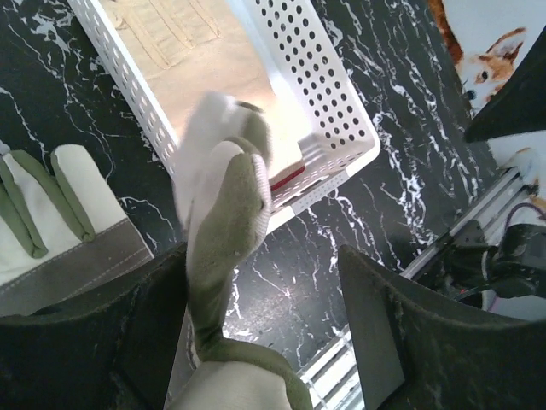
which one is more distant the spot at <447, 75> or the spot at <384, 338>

spot at <447, 75>

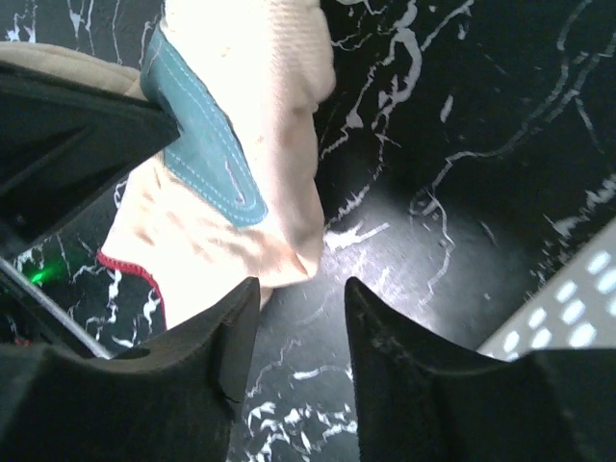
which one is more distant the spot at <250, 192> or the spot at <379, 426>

spot at <250, 192>

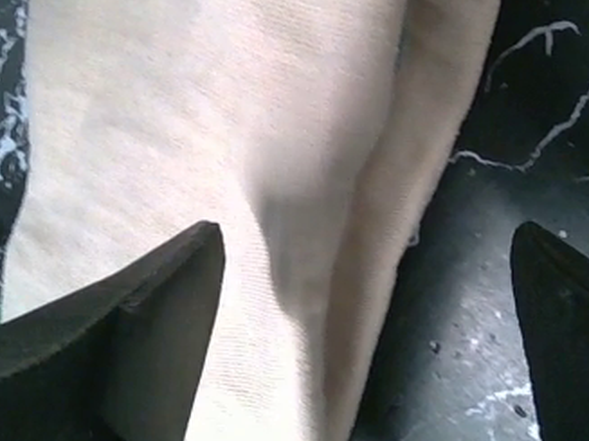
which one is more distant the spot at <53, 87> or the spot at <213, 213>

spot at <53, 87>

